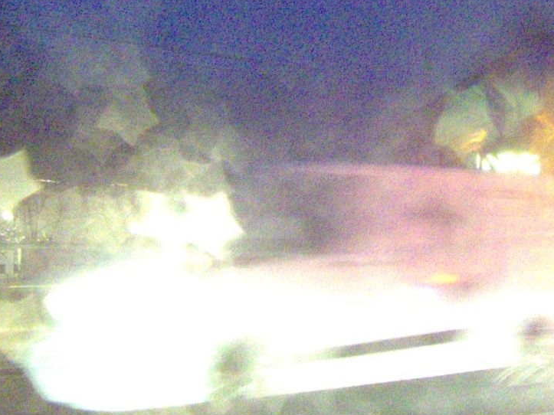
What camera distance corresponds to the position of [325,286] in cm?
564

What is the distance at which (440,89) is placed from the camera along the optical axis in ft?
90.6

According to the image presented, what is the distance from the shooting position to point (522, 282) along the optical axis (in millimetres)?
6510

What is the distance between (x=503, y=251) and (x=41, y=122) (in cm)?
3016

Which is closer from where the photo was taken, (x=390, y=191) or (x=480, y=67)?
(x=390, y=191)

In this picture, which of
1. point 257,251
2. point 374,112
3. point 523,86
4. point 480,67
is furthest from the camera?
point 523,86

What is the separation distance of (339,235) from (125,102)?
25050mm

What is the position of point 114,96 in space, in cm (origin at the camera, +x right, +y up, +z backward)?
(-645, 425, -3035)

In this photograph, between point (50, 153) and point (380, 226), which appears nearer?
point (380, 226)

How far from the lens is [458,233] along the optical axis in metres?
6.25

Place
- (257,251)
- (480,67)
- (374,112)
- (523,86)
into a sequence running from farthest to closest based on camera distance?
(523,86)
(480,67)
(374,112)
(257,251)

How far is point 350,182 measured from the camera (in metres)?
5.99

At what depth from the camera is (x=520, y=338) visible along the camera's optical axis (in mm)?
6567

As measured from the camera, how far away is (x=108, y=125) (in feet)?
97.3

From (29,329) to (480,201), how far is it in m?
4.55

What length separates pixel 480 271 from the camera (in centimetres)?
633

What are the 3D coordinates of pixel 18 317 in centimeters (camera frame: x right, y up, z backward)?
(-257, -105, -762)

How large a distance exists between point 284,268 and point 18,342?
11.0ft

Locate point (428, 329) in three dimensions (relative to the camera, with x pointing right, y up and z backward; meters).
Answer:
(1.23, -0.95, -6.05)

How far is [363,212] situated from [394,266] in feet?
1.67

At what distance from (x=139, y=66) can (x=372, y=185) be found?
27618 millimetres

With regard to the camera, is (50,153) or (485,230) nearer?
(485,230)

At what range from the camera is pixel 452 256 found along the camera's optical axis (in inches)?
242
